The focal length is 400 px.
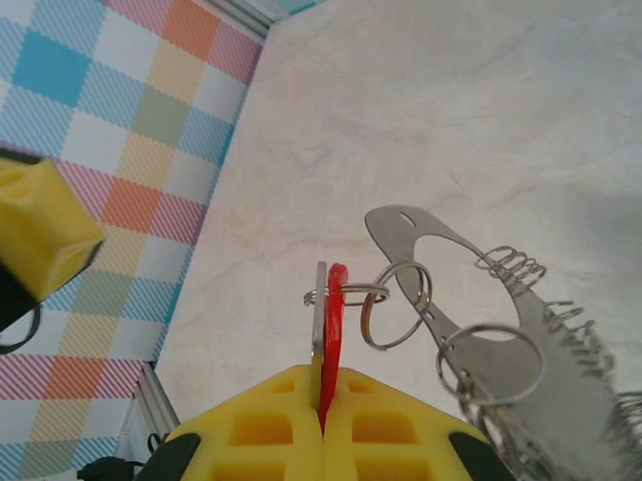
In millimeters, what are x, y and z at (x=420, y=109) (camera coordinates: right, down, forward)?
(105, -133, 396)

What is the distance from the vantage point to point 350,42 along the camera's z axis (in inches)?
20.55

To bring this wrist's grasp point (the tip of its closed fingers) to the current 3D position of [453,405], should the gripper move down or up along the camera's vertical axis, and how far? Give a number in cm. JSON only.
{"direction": "down", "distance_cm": 8.8}

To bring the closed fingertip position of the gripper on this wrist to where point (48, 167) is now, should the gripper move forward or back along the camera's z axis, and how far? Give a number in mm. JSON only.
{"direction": "forward", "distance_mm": 43}

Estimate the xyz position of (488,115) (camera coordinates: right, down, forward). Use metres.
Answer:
(0.147, -0.108, 0.335)

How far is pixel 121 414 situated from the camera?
0.815m

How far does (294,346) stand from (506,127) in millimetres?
311

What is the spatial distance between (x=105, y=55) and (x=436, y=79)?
1.852 feet

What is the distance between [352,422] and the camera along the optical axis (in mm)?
68

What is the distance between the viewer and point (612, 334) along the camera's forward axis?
9.16 inches

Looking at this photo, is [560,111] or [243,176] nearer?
[560,111]

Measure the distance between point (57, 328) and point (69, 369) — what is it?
88 millimetres

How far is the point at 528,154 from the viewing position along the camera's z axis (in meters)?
0.300

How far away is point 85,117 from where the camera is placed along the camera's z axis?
0.660 metres

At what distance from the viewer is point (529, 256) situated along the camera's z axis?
0.280 meters

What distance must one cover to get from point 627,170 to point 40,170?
31.4cm

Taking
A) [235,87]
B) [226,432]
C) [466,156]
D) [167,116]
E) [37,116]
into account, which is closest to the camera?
[226,432]

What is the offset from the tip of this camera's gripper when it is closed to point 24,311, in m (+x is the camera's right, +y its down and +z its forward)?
(-0.127, -0.005, 0.075)

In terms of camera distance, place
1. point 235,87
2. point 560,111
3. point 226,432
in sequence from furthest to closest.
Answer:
point 235,87 → point 560,111 → point 226,432

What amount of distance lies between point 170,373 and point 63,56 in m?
0.558

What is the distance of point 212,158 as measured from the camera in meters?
0.803

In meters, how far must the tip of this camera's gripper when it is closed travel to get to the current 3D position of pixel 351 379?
0.012

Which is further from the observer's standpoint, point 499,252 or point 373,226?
point 373,226

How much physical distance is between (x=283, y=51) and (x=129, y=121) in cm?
30.0

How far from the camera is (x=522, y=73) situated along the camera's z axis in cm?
31.9

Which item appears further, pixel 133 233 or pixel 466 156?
pixel 133 233

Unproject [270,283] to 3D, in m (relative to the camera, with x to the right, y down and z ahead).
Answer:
(-0.061, 0.055, 0.527)
